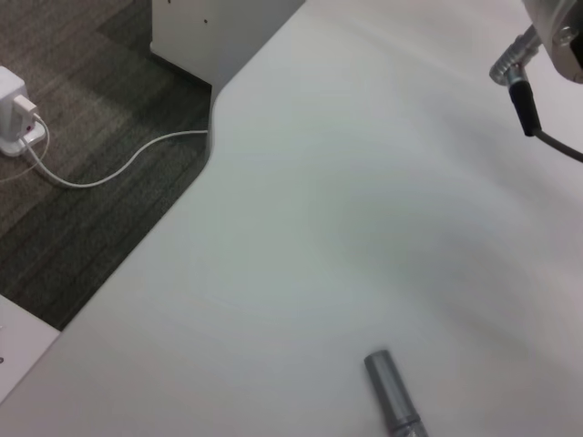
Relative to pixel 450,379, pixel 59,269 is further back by 78.2 centimetres.
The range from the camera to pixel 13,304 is 96.6 centimetres.
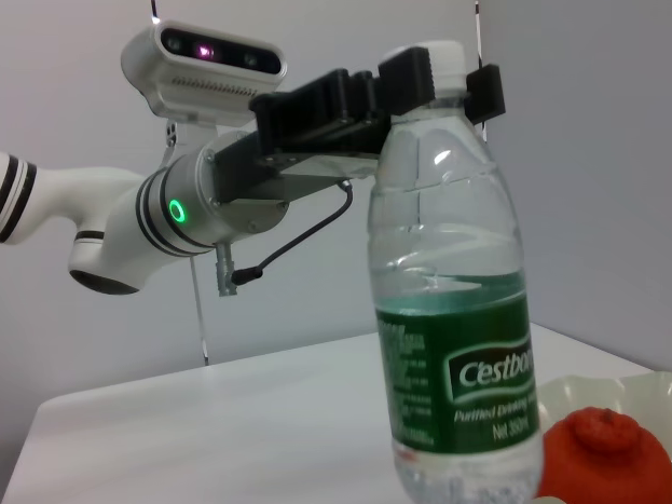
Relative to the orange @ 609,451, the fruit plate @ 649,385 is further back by 9.5 centimetres.
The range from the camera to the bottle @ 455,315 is 23.1 centimetres.
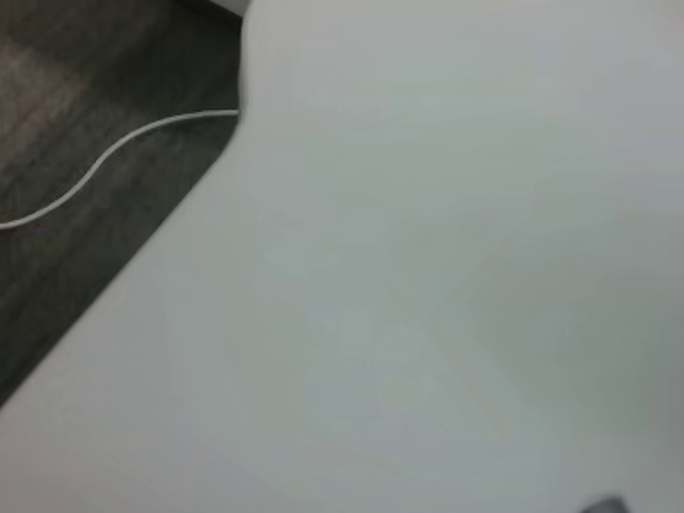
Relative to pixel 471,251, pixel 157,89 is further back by 102.6 centimetres.
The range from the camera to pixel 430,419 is 24.8 centimetres.
